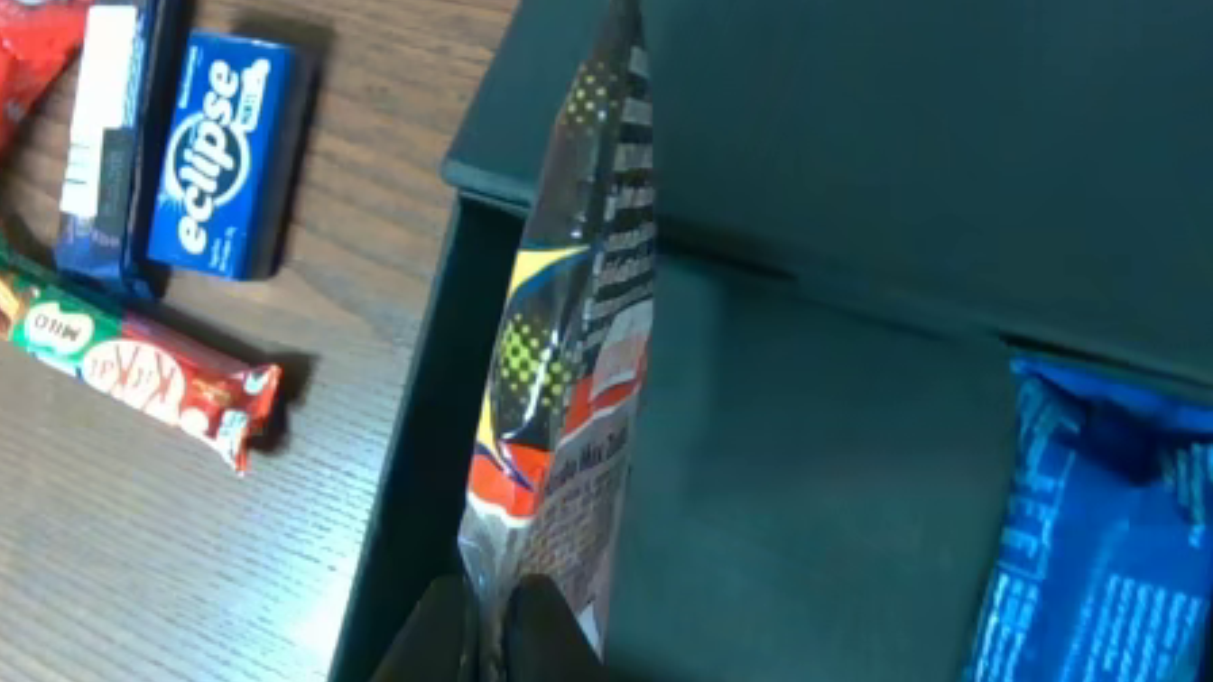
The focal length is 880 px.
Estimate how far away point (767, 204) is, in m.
0.183
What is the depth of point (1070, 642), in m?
0.198
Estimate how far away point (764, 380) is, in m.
0.254
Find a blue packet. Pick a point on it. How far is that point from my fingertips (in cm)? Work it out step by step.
Where the fingertips would meet: at (478, 620), depth: about 9.5 cm
Blue packet: at (228, 158), depth: about 28.1 cm
Forward = object depth - fingertip depth = 28.1 - 9.5 = 18.6 cm
Right of the fingertips: about -8.2 cm
Down from the fingertips: about -8.2 cm
Total distance = sqrt(forward^2 + right^2 + down^2) = sqrt(18.6^2 + (-8.2)^2 + (-8.2)^2) = 21.9 cm
